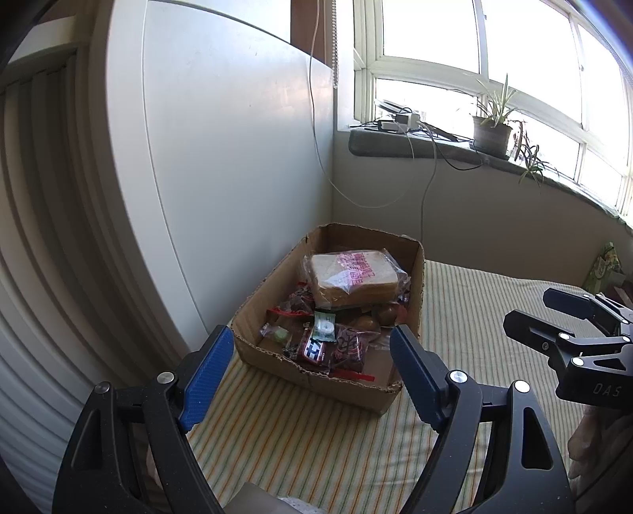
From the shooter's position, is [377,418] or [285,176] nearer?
[377,418]

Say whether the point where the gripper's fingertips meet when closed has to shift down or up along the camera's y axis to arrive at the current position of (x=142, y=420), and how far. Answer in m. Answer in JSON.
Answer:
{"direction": "down", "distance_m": 0.019}

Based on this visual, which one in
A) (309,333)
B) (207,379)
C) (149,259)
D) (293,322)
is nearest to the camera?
(207,379)

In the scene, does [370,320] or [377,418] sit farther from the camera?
[370,320]

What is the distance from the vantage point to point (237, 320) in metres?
0.23

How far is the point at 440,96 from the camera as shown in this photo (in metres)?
1.00

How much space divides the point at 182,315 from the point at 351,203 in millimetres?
637

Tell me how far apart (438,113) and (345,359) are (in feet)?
4.77

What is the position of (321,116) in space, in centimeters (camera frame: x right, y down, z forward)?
(2.5, -36.5, 52.9)

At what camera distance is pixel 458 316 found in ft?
0.97

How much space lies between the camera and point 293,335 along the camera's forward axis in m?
0.26

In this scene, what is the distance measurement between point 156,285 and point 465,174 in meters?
0.75

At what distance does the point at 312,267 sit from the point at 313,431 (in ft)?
0.62

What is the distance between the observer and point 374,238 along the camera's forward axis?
0.38 meters

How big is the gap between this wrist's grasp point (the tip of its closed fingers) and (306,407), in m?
0.13

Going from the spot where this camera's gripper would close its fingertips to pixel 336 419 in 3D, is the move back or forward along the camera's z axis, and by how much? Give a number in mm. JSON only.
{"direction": "forward", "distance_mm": 62}

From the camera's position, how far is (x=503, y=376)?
20.5cm

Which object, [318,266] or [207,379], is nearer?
[207,379]

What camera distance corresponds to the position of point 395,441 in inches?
6.65

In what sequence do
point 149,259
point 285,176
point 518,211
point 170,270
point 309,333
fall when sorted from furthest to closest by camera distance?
point 518,211 → point 285,176 → point 309,333 → point 170,270 → point 149,259

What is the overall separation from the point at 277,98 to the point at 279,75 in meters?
0.04

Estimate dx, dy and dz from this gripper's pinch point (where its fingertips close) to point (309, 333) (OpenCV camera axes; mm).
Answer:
(-2, 38, 113)

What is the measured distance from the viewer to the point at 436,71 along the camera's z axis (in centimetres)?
89.6

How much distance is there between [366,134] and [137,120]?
2.080 ft

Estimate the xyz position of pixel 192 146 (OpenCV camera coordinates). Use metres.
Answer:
(-0.117, -0.114, 0.199)

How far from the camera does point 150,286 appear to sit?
186mm

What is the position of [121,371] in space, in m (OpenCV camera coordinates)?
(-0.281, 0.161, 0.250)
